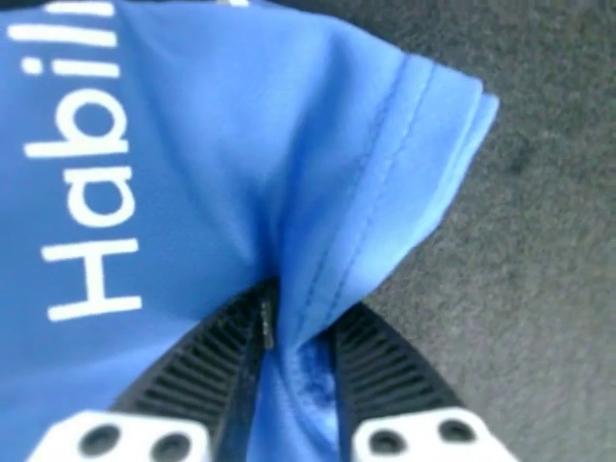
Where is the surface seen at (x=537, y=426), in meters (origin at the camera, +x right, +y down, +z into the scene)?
(0.067, 0.060, 0.132)

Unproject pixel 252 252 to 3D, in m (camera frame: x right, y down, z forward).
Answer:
(-0.018, 0.006, 0.117)

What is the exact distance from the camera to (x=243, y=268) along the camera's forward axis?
11.8 cm

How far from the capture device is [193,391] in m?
0.088

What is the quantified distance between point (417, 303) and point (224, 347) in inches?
2.19

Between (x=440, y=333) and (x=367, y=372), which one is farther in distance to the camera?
(x=440, y=333)

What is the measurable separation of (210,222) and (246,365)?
0.037 metres

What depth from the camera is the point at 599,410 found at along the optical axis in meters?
0.131

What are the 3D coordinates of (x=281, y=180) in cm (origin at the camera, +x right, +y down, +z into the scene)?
(-1.0, -1.3, 11.2)

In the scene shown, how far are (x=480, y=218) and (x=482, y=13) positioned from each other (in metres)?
0.052

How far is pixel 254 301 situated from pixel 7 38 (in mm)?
84

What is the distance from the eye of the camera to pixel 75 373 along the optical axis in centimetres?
11.3

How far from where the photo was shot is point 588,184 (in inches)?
4.63

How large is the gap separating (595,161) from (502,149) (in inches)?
1.00

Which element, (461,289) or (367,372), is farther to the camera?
(461,289)

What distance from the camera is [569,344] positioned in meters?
0.127

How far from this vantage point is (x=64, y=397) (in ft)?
0.368

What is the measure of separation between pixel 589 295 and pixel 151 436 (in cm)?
11.8

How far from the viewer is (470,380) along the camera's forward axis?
129 millimetres

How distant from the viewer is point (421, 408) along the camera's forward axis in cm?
8.4
